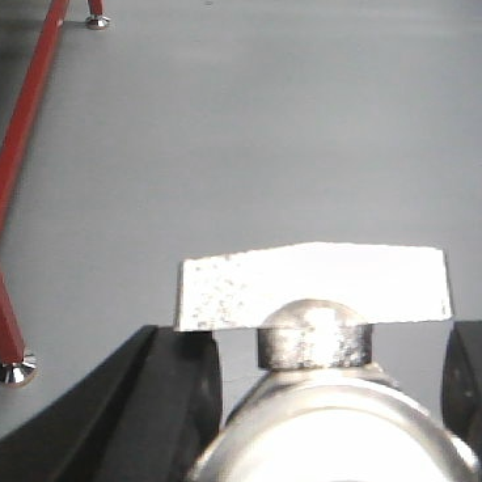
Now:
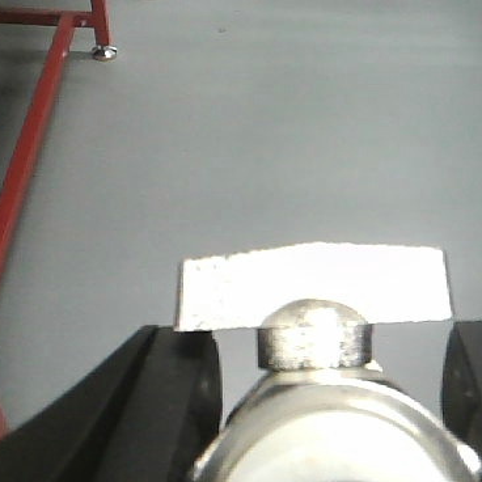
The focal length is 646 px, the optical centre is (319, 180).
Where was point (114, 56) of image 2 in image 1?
[107, 26]
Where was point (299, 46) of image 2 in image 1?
[282, 18]
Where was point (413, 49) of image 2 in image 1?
[390, 20]
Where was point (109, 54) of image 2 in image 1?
[102, 23]
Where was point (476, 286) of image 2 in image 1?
[444, 226]
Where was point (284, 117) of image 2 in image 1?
[268, 80]
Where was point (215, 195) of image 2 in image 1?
[203, 148]
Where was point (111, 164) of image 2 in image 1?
[106, 120]
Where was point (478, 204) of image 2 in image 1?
[448, 157]
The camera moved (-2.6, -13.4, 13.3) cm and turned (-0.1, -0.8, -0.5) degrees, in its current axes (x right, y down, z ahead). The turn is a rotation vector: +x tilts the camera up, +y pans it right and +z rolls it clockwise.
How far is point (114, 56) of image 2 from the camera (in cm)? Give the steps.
In image 1: (107, 26)
Lens distortion: small
With the camera's turn undone = (107, 26) rotated by (0.1, 0.8, 0.5) degrees = (118, 24)
Parallax in y = 24 - 56 = -32 px
Pixels from centre = 24 - 180 = -156 px
Depth = (focal length · move down - pixels from centre · move ahead) / parallax = (646 · (-13.4) - (-156) · 13.3) / (-32) = (-8656.4 - (-2074.8)) / (-32) = -6581.6 / (-32) = 205.7 cm
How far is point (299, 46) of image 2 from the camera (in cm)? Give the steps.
In image 1: (282, 18)
Lens distortion: small
With the camera's turn undone = (282, 18) rotated by (0.1, 0.8, 0.5) degrees = (292, 17)
Parallax in y = 17 - 46 = -29 px
Pixels from centre = 17 - 180 = -163 px
Depth = (focal length · move down - pixels from centre · move ahead) / parallax = (646 · (-13.4) - (-163) · 13.3) / (-29) = (-8656.4 - (-2167.9)) / (-29) = -6488.5 / (-29) = 223.7 cm
